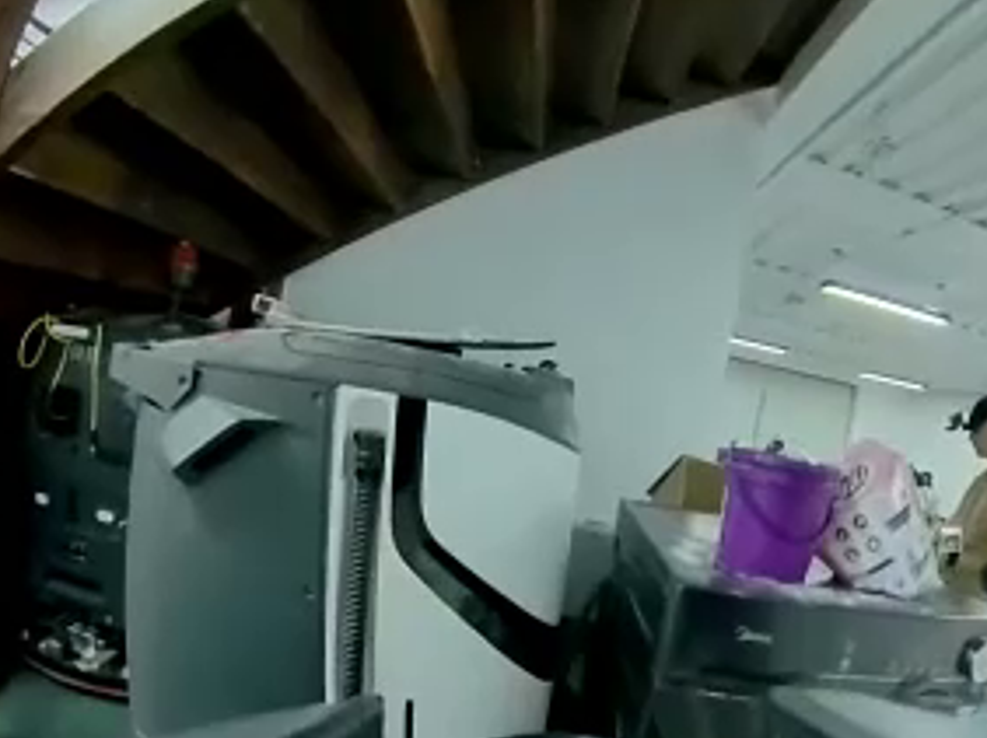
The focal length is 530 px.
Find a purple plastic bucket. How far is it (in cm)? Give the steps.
Position in the image: (775, 498)
Edge pixels: (727, 509), (824, 526)
Span in pixels = √((824 - 727)² + (526 - 509)²) = 98 px
Real span ≈ 13.6 cm
Depth = focal length × real span / span in pixels = 530 × 13.6 / 98 = 73.6 cm
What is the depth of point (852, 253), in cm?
354.5
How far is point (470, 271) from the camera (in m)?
1.878
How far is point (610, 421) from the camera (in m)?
2.043
